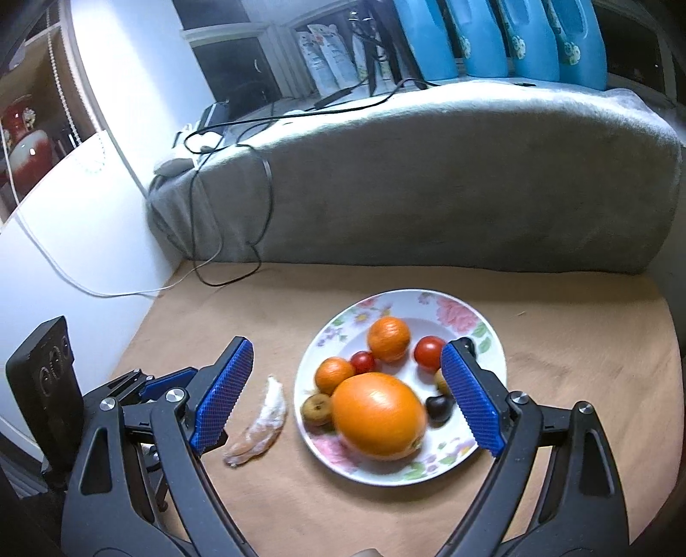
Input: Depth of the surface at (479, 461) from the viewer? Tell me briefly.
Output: The depth is 143 mm.
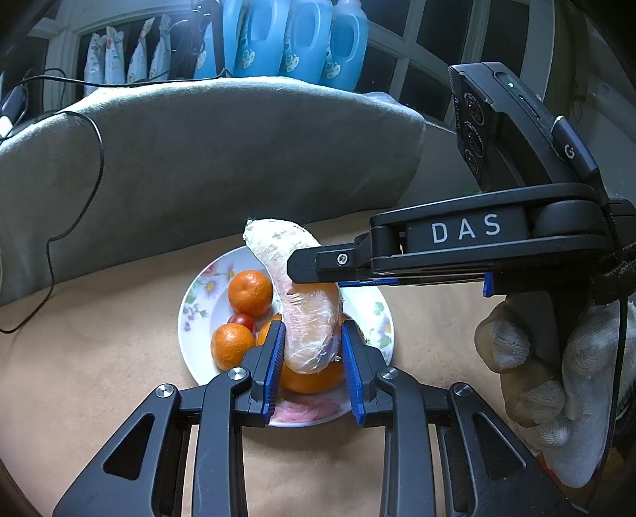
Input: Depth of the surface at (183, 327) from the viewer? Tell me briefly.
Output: The depth is 167 mm.
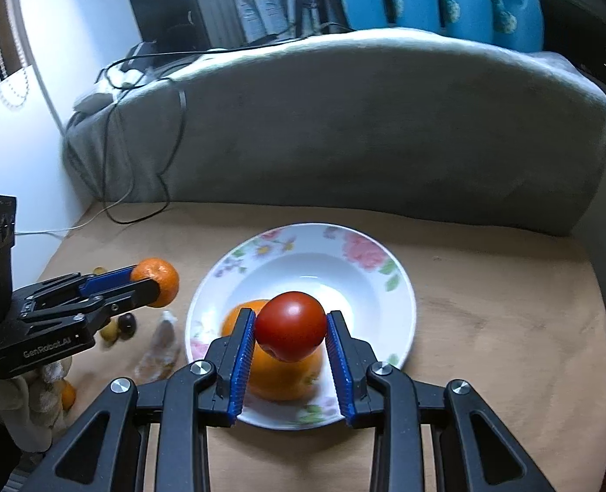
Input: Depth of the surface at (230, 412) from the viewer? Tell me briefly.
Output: The depth is 62 mm.
